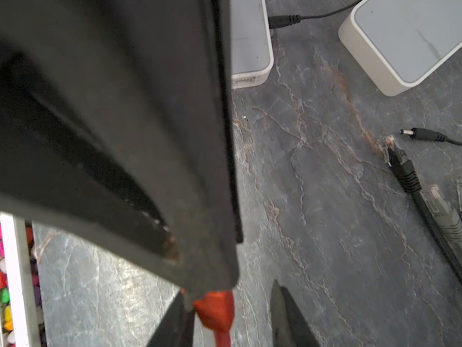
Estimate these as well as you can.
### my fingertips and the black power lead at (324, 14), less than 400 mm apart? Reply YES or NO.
YES

